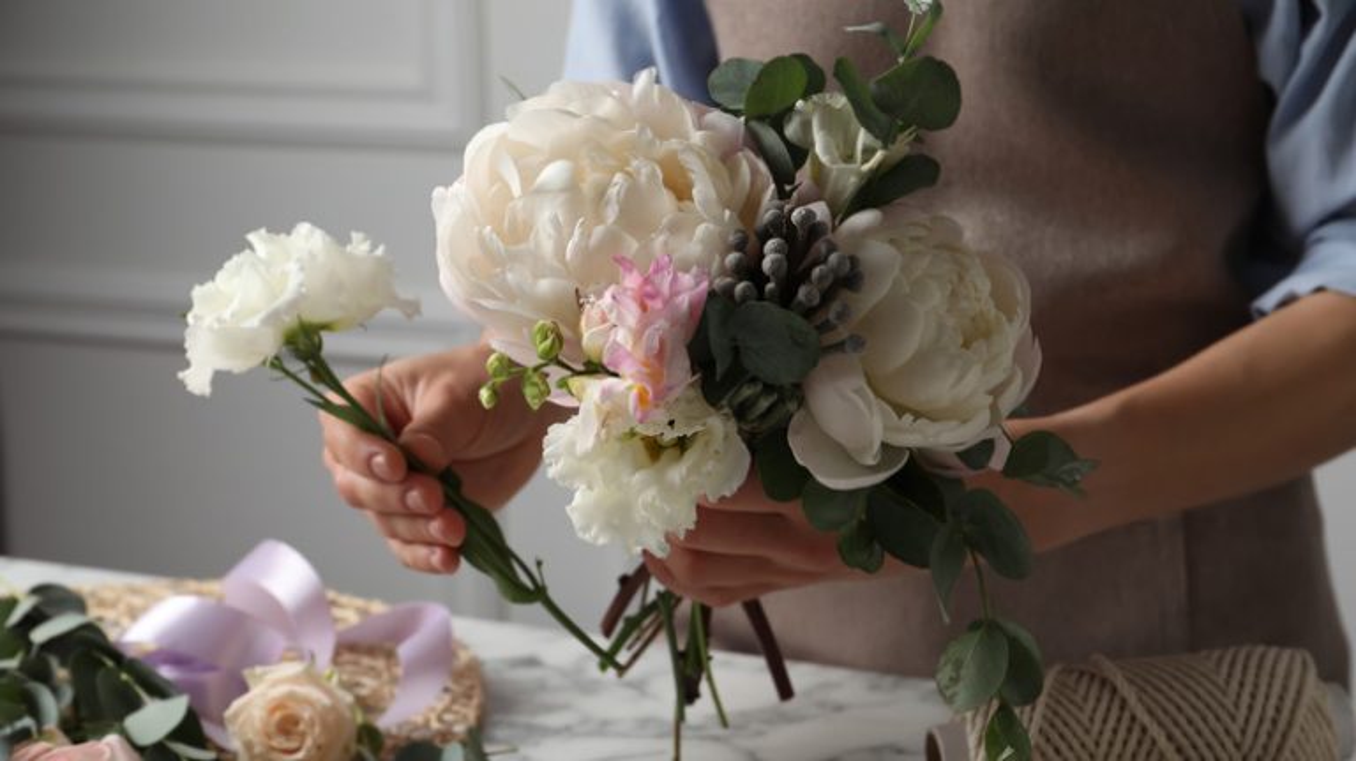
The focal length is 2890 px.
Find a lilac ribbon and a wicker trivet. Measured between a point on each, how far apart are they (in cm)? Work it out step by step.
Lilac ribbon: at (276, 631), depth ~ 117.5 cm
Wicker trivet: at (346, 657), depth ~ 120.1 cm
Difference in the image plane ~ 2.9 cm
Depth difference = 120.1 - 117.5 = 2.6 cm
Distance = sqrt(difference in the image plane**2 + depth difference**2) = sqrt(2.9**2 + 2.6**2) = 3.9 cm
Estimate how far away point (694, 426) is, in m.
0.863
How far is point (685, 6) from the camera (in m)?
1.214
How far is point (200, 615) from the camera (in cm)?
115.7
